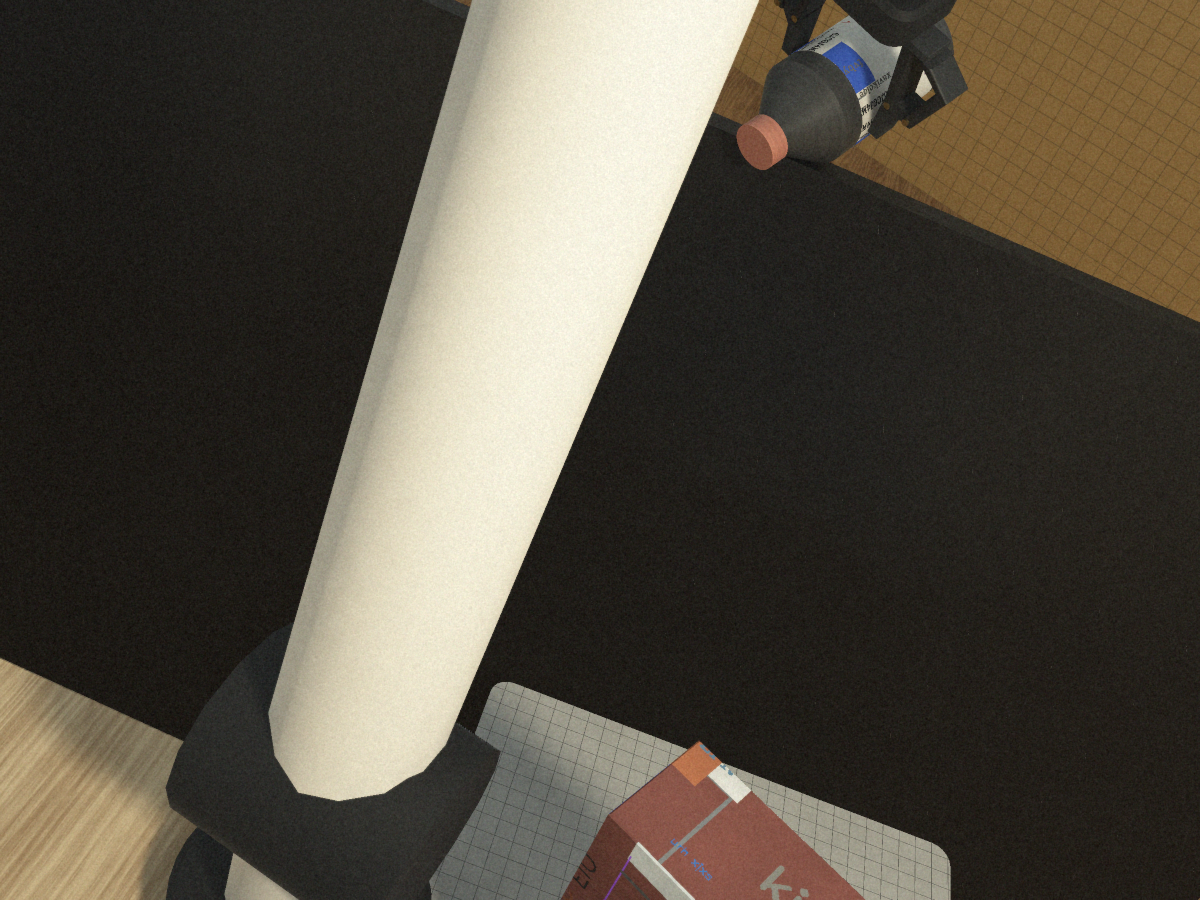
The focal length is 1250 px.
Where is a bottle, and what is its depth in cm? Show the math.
Location: (823, 97)
Opposite edges: (768, 74), (868, 126)
Span in pixels = sqrt((868 - 768)^2 + (126 - 74)^2) = 113 px
Physical span: about 6.8 cm
Depth = focal length * physical span / span in pixels = 1250 * 6.8 / 113 = 75.2 cm
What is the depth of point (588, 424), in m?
0.94
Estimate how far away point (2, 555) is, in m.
1.23
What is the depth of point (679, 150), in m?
0.37
